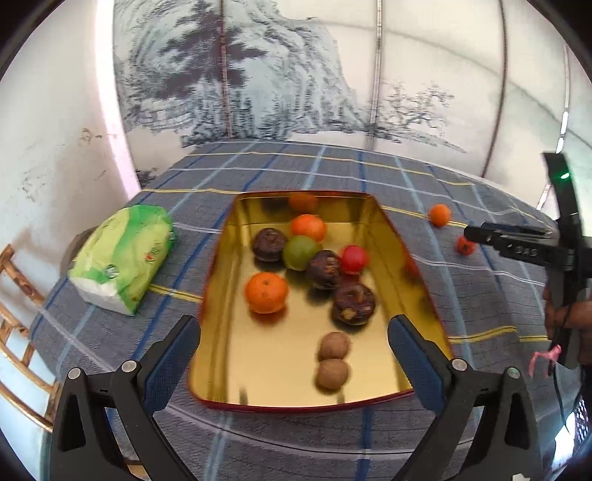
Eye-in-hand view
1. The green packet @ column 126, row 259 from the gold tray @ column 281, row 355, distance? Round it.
18 centimeters.
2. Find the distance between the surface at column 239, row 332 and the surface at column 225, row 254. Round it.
8 centimeters.
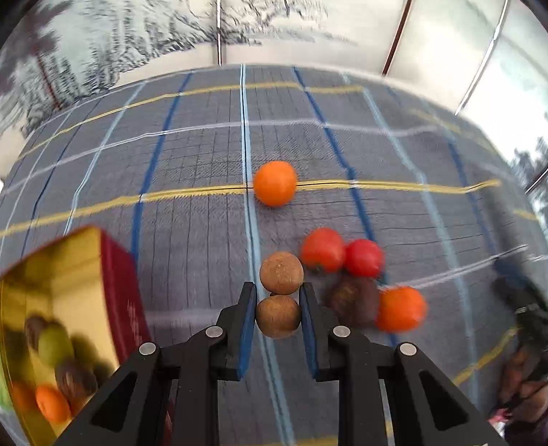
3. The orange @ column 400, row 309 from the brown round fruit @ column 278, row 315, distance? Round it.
9 centimeters.
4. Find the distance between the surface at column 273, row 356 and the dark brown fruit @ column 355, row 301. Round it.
7 centimeters.
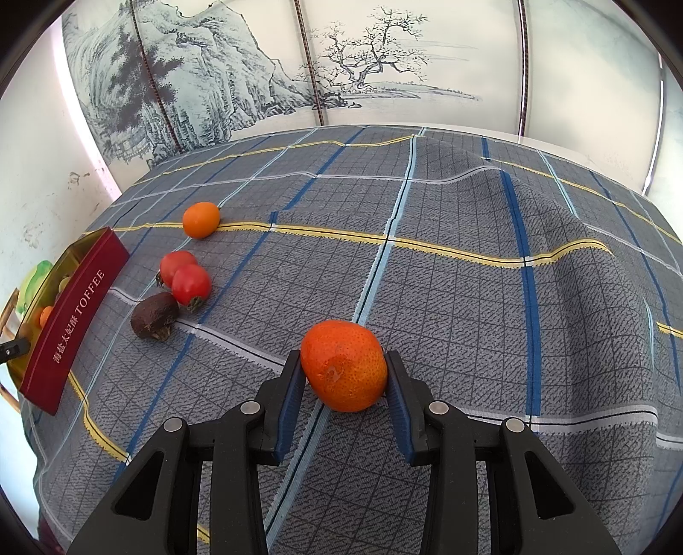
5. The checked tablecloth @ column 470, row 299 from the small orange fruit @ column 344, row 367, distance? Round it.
9 centimeters.
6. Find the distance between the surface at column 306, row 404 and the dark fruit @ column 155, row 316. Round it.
12 centimeters.
